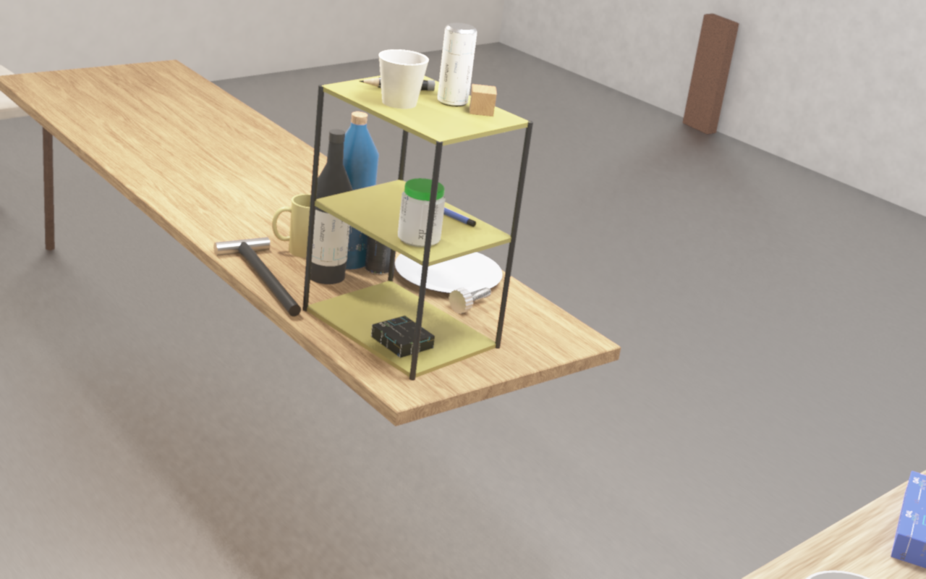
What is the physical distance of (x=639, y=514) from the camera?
309.3 centimetres

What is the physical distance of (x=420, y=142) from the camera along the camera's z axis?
16.985ft

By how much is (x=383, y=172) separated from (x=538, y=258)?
0.815m

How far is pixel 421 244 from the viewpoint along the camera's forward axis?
7.398ft

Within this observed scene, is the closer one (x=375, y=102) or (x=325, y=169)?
(x=375, y=102)

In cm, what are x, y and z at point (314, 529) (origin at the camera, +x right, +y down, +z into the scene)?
(-32.4, 52.2, 290.0)

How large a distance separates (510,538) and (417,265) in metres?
0.679

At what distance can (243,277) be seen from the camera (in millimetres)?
2580

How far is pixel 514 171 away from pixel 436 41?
60.52 inches

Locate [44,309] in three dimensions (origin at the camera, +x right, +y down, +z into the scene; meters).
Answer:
(-1.143, 0.054, 3.638)

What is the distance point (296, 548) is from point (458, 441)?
591 millimetres

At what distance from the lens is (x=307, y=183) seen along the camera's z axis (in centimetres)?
304.7

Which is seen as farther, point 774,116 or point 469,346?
point 774,116

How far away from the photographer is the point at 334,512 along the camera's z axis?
2.963 meters

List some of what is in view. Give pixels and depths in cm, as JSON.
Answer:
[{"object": "can", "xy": [456, 64], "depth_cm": 224.2}, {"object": "jar", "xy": [419, 212], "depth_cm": 222.9}]

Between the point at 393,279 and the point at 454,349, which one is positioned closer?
the point at 454,349

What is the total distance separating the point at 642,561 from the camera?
2936mm

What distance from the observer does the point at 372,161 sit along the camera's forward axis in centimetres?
258.2
